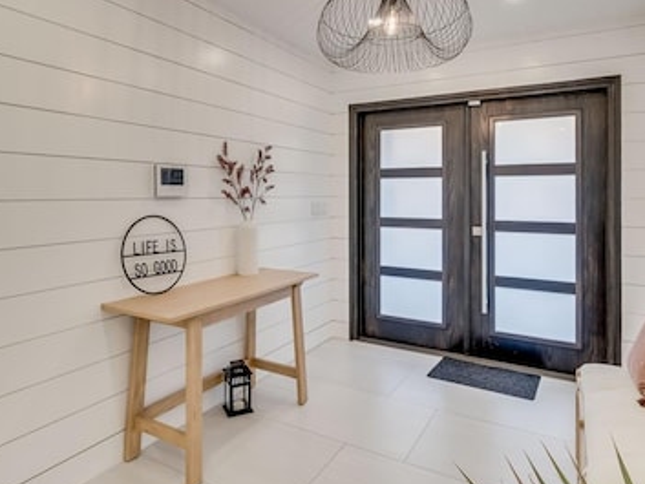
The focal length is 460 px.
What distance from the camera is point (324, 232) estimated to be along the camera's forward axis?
3.97 m

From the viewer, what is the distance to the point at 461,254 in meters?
3.61

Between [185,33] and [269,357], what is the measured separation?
2.17 m

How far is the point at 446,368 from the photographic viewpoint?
138 inches

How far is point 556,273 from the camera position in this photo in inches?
131

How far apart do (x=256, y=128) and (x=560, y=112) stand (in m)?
2.12

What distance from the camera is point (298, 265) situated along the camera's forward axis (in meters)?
3.62

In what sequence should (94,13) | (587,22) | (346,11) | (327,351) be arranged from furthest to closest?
(327,351)
(587,22)
(346,11)
(94,13)

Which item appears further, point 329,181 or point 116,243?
point 329,181

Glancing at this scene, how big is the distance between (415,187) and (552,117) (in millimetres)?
1102

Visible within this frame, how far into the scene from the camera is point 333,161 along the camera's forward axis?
396cm

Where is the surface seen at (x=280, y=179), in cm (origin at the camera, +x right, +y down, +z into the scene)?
(-31, -47, 332)

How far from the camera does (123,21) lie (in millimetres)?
2113

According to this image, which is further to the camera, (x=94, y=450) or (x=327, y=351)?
(x=327, y=351)

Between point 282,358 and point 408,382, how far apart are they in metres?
0.89

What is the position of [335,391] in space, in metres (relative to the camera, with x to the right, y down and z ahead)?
(0.08, 0.94, 3.08)

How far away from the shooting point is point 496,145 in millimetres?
3401

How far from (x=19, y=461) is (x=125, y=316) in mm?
670

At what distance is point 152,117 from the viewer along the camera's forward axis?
7.51 feet

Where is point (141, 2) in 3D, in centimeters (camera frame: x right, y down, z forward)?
(-92, -122, 219)

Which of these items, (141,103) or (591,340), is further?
(591,340)

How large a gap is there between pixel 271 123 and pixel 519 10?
175 centimetres

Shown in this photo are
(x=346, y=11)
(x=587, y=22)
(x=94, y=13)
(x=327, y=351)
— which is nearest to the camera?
(x=94, y=13)
